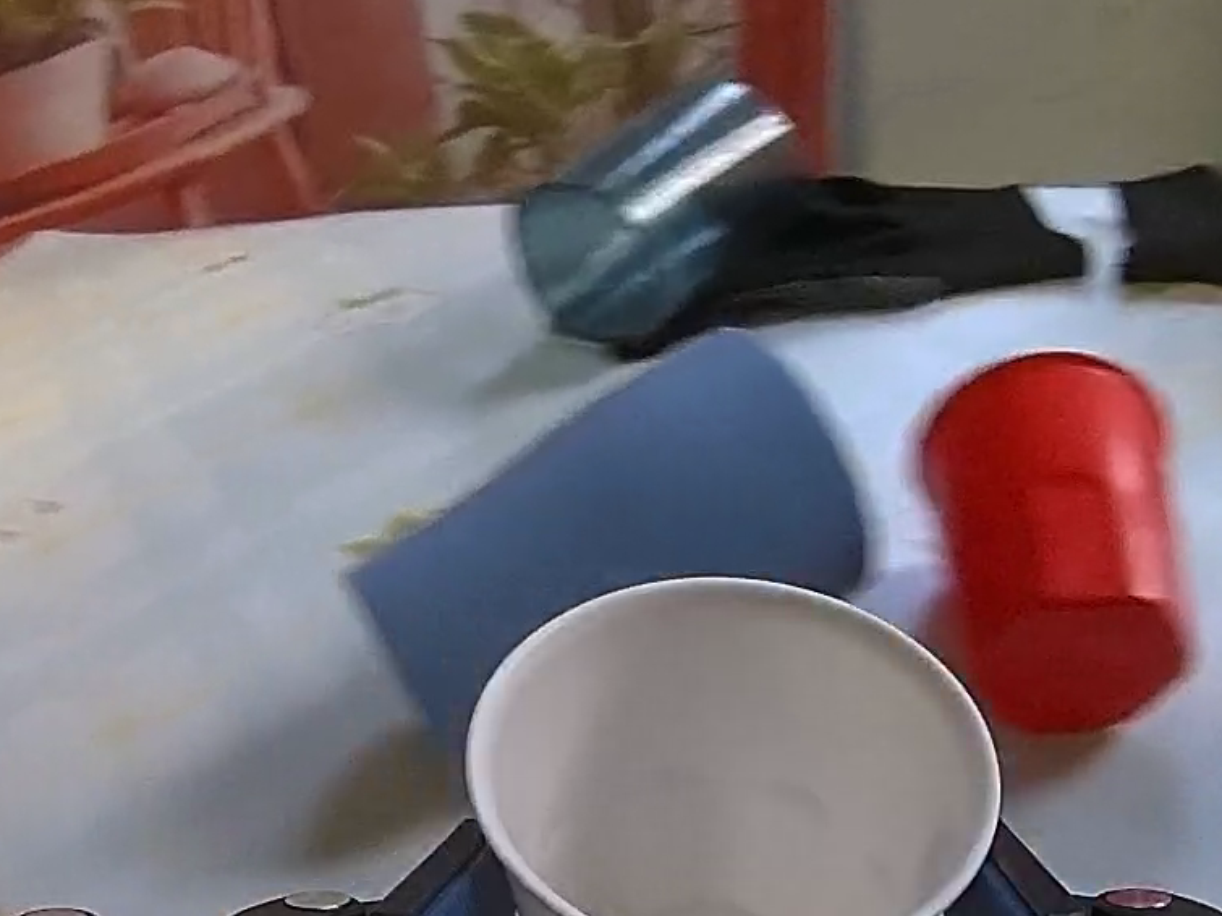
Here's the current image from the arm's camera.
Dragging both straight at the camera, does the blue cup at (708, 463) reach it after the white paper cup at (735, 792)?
yes
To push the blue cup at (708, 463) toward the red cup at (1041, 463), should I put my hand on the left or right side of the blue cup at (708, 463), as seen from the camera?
left
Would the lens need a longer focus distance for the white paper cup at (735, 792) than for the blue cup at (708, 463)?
no
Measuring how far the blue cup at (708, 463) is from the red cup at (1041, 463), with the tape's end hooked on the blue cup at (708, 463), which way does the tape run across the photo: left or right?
right
